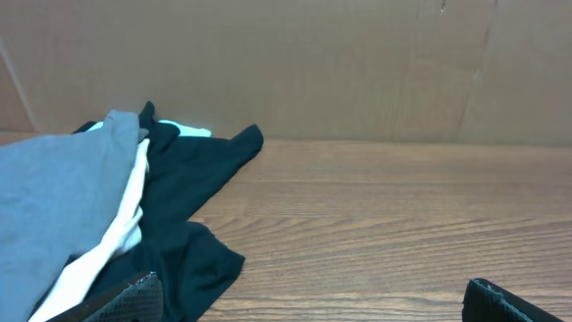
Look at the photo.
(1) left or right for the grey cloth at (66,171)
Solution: left
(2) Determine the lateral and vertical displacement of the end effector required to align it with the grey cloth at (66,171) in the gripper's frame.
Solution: 26.6cm left and 7.0cm down
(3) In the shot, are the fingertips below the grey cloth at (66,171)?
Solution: yes
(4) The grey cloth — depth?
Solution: approximately 33.7cm
